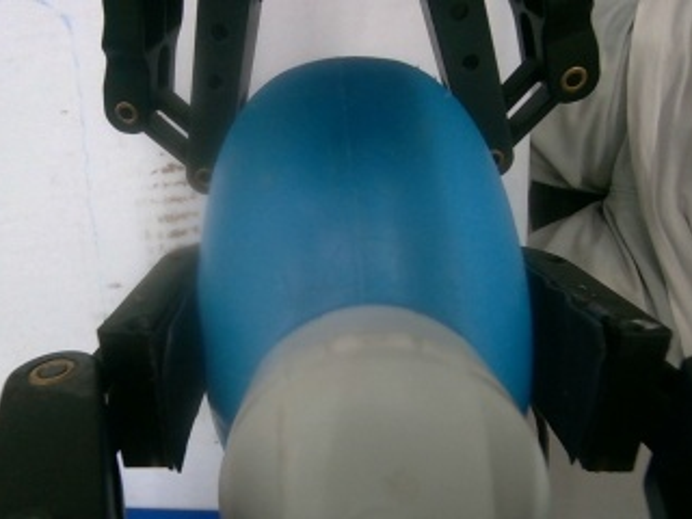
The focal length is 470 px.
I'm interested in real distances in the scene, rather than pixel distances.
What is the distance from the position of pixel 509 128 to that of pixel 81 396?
0.088 m

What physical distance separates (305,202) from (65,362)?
0.044 meters

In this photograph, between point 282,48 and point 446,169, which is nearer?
point 446,169

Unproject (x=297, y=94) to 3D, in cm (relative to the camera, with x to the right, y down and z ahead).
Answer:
(-0.8, -2.7, 7.8)

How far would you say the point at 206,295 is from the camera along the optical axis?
0.074 meters

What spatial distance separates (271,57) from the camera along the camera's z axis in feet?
0.993

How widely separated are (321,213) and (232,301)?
1.8cm

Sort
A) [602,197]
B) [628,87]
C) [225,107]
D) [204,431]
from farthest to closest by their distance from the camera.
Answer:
[602,197] > [628,87] > [204,431] > [225,107]

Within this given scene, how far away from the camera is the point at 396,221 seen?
0.224 ft

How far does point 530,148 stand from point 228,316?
0.483 metres

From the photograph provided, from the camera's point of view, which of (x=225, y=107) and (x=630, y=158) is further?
(x=630, y=158)

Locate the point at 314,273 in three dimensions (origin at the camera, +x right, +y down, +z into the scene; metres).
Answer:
(-0.004, 0.002, 0.065)

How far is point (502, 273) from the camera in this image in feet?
0.236

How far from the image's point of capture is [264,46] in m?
0.302

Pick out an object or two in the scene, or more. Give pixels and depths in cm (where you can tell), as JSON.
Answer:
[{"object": "white cap", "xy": [386, 431]}, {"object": "bottle", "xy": [364, 217], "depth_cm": 6.8}]

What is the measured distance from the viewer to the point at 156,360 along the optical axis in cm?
6.7

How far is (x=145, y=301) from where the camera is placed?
7.3 centimetres

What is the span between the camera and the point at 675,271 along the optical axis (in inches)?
16.31
